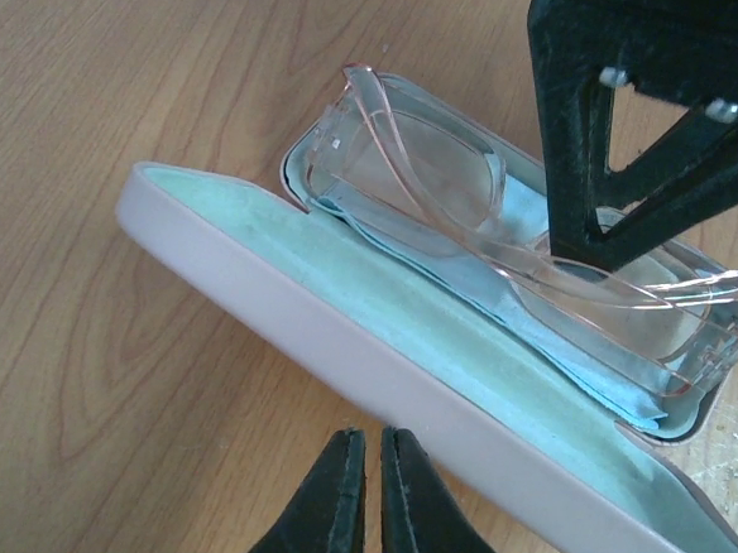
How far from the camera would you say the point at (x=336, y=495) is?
The distance from the camera to the point at (x=336, y=495) comes out to 6.8 centimetres.
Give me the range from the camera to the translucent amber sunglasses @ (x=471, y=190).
The translucent amber sunglasses @ (x=471, y=190) lie at roughly 18.5 centimetres from the camera.
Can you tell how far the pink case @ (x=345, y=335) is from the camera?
From where the picture was taken, the pink case @ (x=345, y=335) is about 10.2 centimetres away.
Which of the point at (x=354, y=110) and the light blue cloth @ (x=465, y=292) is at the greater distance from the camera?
Of the point at (x=354, y=110) and the light blue cloth @ (x=465, y=292), the one farther from the camera is the point at (x=354, y=110).
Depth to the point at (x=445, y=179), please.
From the lens, the point at (x=445, y=179) is about 18.6 centimetres away.
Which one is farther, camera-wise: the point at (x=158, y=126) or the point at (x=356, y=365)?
Of the point at (x=158, y=126) and the point at (x=356, y=365), the one with the larger depth is the point at (x=158, y=126).
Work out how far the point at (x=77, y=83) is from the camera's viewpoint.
The scene depth at the point at (x=77, y=83) is 20.3 centimetres.
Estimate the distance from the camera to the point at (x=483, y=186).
The point at (x=483, y=186) is at a depth of 18.6 centimetres.
